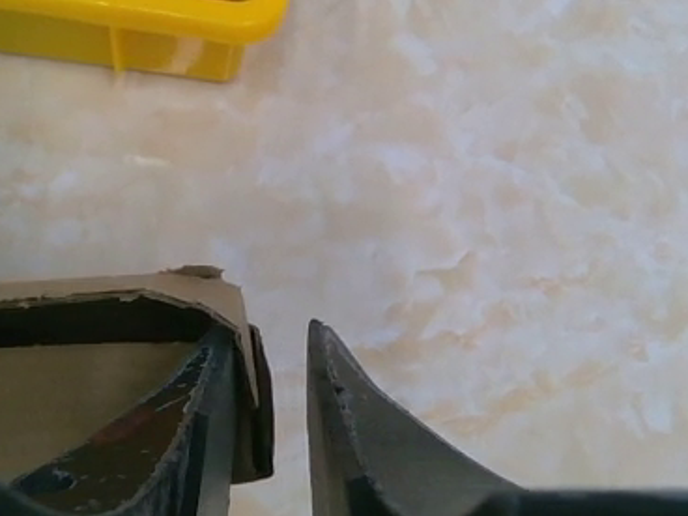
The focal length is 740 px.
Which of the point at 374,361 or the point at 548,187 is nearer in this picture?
the point at 374,361

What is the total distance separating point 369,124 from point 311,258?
0.07 metres

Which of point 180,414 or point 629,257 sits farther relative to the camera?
point 629,257

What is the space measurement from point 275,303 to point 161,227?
56 mm

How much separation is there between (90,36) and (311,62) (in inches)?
3.91

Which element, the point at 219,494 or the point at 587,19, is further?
the point at 587,19

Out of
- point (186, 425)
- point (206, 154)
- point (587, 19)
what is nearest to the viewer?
point (186, 425)

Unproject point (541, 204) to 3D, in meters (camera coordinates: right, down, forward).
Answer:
(0.087, -0.024, 0.332)

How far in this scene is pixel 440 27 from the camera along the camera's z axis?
0.35m

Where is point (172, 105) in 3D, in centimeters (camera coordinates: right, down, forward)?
(-7.4, -6.6, 31.1)

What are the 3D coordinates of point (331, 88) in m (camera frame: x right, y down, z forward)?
(-0.006, -0.076, 0.330)

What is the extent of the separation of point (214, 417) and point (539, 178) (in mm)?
260

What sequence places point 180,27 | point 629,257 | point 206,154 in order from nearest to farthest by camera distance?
point 180,27, point 206,154, point 629,257

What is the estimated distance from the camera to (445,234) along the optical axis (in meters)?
0.32

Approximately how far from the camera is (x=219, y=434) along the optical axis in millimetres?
114

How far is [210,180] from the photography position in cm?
30.3

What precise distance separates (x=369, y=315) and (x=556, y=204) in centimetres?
10.3

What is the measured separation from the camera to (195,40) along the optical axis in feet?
0.92

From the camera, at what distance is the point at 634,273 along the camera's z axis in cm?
33.1

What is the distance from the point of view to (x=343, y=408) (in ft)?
0.33

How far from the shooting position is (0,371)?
0.427ft

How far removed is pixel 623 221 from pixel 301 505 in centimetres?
19.0

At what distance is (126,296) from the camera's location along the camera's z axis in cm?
12.6
